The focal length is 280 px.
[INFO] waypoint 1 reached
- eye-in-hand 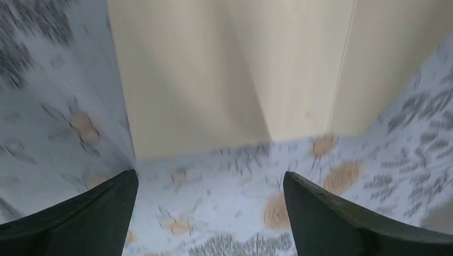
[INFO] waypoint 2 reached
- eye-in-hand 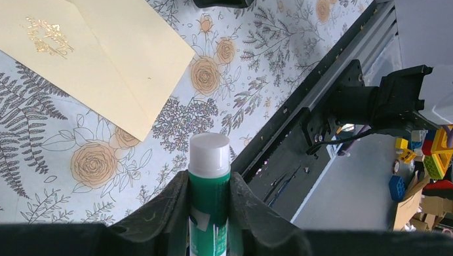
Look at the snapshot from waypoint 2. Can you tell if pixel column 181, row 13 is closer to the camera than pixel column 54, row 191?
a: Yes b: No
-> b
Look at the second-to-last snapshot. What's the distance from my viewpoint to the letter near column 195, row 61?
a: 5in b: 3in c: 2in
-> a
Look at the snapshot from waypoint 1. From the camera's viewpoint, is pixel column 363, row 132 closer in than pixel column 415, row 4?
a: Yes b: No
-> b
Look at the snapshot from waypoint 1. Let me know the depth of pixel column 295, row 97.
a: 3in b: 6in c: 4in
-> b
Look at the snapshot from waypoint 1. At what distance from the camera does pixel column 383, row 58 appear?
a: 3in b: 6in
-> b
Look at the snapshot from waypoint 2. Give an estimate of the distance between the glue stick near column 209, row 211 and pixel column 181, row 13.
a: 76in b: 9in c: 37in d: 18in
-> b
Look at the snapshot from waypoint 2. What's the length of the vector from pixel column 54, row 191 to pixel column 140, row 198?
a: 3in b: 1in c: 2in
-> a
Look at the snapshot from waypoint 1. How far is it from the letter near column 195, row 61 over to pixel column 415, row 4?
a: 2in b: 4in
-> b
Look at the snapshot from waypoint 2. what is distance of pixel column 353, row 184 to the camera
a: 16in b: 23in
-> b
